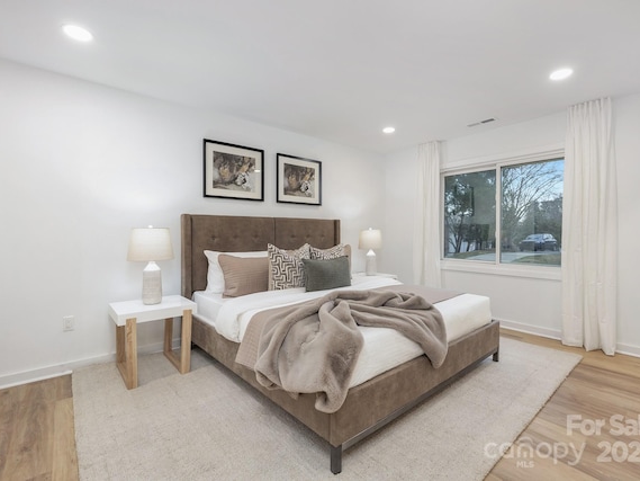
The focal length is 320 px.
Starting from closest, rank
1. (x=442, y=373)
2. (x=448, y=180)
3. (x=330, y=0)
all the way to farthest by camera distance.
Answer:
(x=330, y=0) → (x=442, y=373) → (x=448, y=180)

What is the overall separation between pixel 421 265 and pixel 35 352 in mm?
4346

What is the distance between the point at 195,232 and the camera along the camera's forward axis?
10.6ft

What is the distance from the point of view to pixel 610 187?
3.10 meters

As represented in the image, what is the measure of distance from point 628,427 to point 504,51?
259cm

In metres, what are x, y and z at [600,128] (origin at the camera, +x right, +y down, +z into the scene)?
(2.79, -1.11, 3.13)

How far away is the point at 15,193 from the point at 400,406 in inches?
126

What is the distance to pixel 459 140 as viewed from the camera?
171 inches

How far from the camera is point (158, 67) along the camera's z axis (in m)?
2.50

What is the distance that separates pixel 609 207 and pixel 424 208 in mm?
2005

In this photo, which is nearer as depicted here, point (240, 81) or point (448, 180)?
point (240, 81)

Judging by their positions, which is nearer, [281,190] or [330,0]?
[330,0]

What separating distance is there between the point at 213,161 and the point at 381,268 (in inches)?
125

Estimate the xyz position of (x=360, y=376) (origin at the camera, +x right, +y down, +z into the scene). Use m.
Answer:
(0.21, 0.72, 1.67)

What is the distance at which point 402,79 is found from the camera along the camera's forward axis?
2697 millimetres

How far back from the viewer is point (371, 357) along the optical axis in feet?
5.68

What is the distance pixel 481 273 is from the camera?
4191mm

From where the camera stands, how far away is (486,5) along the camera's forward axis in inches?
71.2

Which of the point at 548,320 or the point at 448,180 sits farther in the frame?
the point at 448,180

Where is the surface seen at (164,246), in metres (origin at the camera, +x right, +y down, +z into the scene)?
(-1.33, 0.05, 2.73)

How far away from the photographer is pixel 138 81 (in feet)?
8.99

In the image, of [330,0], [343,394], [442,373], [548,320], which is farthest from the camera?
[548,320]

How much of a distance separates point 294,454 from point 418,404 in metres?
0.93
